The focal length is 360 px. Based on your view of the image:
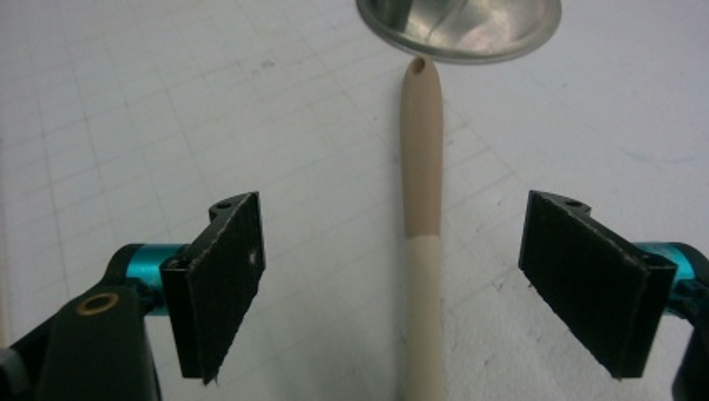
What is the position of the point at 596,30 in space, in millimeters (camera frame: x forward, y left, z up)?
(242, -162, 114)

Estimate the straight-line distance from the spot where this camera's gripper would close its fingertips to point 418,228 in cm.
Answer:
5.7

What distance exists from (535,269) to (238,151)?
0.156 meters

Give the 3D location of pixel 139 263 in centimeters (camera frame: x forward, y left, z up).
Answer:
(7.4, 4.4, -1.3)

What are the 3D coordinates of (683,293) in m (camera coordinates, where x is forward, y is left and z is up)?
(0.066, -0.060, -0.017)

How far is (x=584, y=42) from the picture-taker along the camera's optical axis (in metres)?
0.236

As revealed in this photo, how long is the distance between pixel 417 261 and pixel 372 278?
21mm

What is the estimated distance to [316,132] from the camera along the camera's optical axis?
0.660ft

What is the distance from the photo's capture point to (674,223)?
16.9 centimetres

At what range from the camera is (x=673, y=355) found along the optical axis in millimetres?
141

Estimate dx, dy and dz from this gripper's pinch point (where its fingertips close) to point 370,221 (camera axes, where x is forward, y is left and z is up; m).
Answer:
(0.061, 0.001, -0.004)

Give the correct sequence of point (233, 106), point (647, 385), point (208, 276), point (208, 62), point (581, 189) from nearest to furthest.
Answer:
1. point (208, 276)
2. point (647, 385)
3. point (581, 189)
4. point (233, 106)
5. point (208, 62)

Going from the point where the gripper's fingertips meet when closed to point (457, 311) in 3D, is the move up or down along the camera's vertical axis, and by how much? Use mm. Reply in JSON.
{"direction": "down", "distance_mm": 40}

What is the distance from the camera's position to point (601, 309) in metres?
0.072

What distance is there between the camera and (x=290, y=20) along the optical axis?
0.254 m

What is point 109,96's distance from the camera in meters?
0.221

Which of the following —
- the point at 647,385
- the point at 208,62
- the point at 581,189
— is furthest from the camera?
the point at 208,62

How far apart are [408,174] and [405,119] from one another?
3.4 centimetres

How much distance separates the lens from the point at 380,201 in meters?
0.178

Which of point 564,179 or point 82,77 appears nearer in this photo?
point 564,179

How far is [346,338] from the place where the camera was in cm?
14.6

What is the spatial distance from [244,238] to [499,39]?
21.7 cm

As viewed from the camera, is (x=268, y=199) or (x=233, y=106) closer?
(x=268, y=199)

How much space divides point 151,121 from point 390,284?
0.165 m

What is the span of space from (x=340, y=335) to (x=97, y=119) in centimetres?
18.8

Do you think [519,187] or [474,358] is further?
[519,187]

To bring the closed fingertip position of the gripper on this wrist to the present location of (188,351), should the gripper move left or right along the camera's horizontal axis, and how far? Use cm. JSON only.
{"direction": "left", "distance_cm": 4.0}
